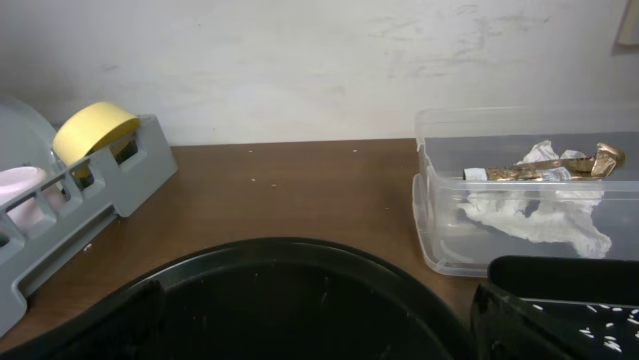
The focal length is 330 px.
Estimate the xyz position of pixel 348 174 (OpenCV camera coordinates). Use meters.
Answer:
(0.051, -0.007, 0.508)

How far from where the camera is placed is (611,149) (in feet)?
1.18

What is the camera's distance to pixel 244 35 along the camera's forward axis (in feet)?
1.85

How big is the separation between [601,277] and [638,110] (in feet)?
1.42

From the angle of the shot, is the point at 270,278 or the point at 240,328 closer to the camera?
the point at 240,328

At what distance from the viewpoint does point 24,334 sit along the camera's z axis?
306 millimetres

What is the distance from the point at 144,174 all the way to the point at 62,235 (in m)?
0.15

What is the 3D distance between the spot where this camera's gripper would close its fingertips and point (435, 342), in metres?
0.20

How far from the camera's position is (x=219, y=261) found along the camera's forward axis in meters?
0.35

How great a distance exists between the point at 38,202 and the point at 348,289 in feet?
1.14

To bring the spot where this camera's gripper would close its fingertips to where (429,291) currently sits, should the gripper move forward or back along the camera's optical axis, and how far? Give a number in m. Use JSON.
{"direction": "forward", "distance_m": 0.175}

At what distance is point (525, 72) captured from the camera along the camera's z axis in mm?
518

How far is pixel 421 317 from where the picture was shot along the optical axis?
0.877ft

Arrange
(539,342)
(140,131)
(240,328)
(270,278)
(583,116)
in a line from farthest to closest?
(583,116) > (140,131) > (270,278) > (240,328) > (539,342)

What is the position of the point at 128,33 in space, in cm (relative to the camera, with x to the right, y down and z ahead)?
(-34.9, -27.0, 59.6)

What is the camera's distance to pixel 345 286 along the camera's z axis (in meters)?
0.31

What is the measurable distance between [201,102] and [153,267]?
0.37 meters

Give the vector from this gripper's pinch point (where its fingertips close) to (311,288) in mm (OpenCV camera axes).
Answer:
(-5, 70, 217)

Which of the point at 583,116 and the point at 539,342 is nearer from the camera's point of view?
the point at 539,342

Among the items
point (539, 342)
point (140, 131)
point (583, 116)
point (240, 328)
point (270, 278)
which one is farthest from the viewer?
point (583, 116)

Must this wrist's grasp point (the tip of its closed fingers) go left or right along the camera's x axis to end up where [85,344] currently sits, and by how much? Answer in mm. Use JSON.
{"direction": "left", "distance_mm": 46}

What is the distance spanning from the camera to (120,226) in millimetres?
447

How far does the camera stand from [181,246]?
396 millimetres

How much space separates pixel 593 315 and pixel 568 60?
16.43 inches

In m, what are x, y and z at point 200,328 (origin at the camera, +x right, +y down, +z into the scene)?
(-0.104, 0.133, 0.287)

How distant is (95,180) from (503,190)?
47.2 cm

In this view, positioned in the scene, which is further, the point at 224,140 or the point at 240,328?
the point at 224,140
